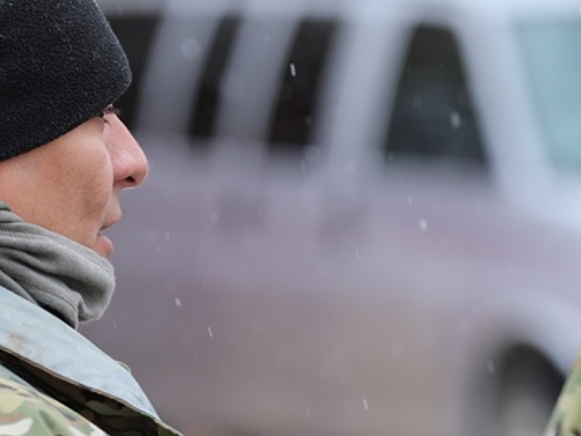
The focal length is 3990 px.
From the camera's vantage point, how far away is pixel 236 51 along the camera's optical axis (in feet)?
56.2

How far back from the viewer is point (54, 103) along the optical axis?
4191 millimetres

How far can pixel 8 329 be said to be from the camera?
3.93 m

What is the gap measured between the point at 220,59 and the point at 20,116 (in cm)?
1315

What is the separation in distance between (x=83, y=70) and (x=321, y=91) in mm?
11886

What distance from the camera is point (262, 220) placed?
1614 cm

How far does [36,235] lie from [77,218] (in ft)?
0.52

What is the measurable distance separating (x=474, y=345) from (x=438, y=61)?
122 centimetres

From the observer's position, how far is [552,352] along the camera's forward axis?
13.8 meters

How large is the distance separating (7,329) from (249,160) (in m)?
12.6

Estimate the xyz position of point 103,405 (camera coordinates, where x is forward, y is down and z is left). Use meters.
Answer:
(4.07, 0.19, 0.19)

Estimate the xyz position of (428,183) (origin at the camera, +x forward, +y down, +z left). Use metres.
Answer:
(15.02, -0.13, -0.52)

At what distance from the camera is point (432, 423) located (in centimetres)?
1486

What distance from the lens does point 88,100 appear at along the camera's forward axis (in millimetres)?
4272

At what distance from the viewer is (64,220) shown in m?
4.25

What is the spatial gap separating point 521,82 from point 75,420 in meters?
10.7

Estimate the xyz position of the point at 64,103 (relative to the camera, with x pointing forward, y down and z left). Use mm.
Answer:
(4211, -120, 237)

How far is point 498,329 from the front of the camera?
14.4 meters
